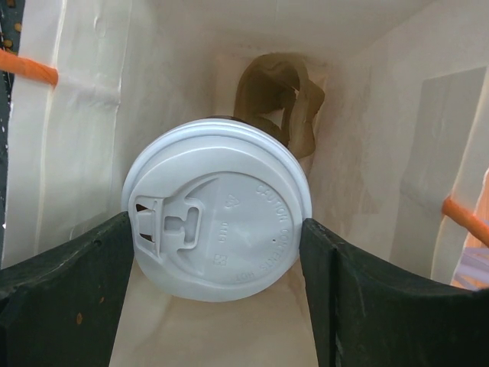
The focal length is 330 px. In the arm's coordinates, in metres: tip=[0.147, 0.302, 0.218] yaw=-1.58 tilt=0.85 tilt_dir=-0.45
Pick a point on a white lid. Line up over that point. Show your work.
White lid: at (215, 202)
Going straight down, the gripper lands at: (216, 221)
Gap right in the image ≈ -0.004 m
Gap up in the image ≈ 0.011 m
Image right, in the arm's axes = (cos(yaw), sin(yaw)) = (cos(-1.58), sin(-1.58)) = (-0.009, -1.000)
Image up, in the arm's axes = (-sin(yaw), cos(yaw)) = (1.000, -0.009)
Move = gap right × image right + gap up × image up = -0.004 × (-0.009, -1.000) + 0.011 × (1.000, -0.009) = (0.011, 0.004) m
Target = tip + move = (0.147, 0.302) + (0.011, 0.004) = (0.158, 0.306) m
Length of the move = √(0.011² + 0.004²) = 0.012 m
Already lined up (within 0.02 m)? 0.012 < 0.02, so yes
